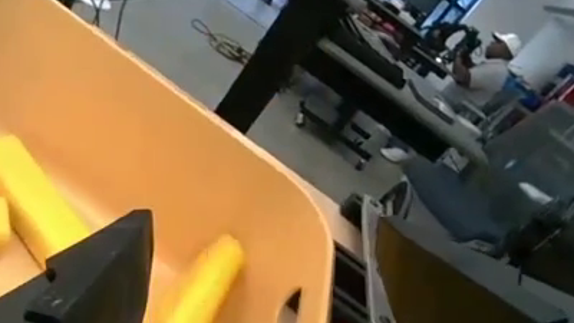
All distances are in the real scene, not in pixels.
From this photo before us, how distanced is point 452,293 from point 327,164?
2.976 meters

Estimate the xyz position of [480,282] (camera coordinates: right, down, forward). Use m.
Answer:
(0.030, 0.019, 0.076)

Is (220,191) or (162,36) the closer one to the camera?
(220,191)

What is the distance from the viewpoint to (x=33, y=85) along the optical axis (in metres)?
0.216

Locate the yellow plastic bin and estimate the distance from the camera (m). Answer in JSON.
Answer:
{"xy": [200, 168], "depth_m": 0.224}

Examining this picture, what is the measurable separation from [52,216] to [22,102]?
0.066m

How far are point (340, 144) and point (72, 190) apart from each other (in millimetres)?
3338

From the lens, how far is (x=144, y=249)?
0.092 metres

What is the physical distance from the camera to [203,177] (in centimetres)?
22.5

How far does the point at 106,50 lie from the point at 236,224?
4.07 inches

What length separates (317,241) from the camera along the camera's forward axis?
0.195 m

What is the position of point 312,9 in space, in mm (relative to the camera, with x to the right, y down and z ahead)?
(40, -255, 786)

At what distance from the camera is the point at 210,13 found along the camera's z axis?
4.019m

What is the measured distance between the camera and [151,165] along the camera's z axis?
225 mm

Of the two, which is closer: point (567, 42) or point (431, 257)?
point (431, 257)

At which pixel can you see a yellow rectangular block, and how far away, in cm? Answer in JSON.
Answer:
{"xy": [187, 305], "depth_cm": 18.5}

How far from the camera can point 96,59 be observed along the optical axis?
0.695 ft

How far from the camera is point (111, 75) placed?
0.214 metres

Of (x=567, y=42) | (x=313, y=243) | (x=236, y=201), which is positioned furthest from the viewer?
(x=567, y=42)
